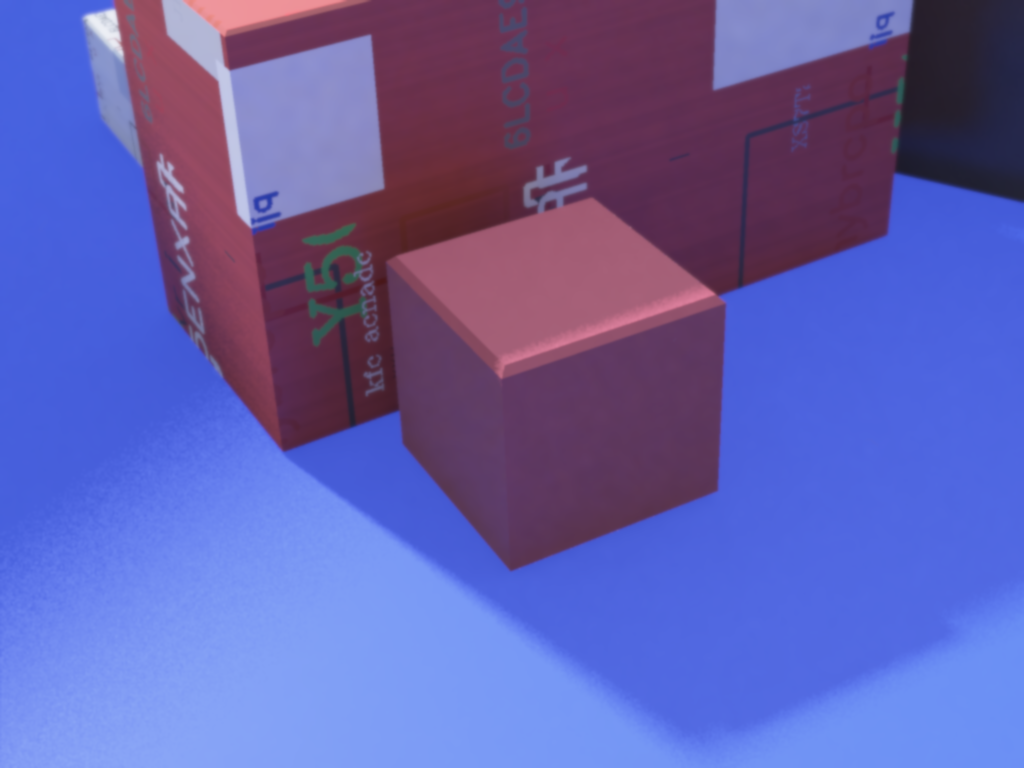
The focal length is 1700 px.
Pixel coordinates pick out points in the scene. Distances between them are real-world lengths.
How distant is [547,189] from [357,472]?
69mm

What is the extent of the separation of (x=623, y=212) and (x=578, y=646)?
0.105 m

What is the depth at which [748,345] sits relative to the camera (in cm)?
37.2

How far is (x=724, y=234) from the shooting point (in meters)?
0.379

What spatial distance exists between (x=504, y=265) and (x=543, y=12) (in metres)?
0.051

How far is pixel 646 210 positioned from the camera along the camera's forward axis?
36.4 cm

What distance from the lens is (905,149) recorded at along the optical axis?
430 mm

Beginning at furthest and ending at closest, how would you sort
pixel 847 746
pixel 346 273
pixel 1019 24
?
pixel 1019 24, pixel 346 273, pixel 847 746

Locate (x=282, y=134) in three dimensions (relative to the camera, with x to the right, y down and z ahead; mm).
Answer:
(-42, -45, 309)

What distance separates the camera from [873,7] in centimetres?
36.9

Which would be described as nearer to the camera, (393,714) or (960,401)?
(393,714)

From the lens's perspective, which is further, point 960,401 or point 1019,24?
point 1019,24

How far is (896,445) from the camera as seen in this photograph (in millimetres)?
341

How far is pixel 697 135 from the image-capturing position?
361 millimetres

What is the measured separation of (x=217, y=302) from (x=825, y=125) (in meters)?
0.140

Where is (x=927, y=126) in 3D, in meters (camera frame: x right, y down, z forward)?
(0.104, -0.064, 0.424)

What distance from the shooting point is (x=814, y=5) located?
0.360m

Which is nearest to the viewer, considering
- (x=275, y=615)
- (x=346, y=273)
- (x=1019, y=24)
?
(x=275, y=615)

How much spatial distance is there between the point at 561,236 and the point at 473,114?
0.030 metres

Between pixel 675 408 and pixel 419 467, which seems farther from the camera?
pixel 419 467

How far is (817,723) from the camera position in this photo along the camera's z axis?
27.9cm

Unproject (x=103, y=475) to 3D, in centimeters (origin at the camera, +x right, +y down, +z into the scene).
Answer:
(-8.2, 1.8, 34.2)
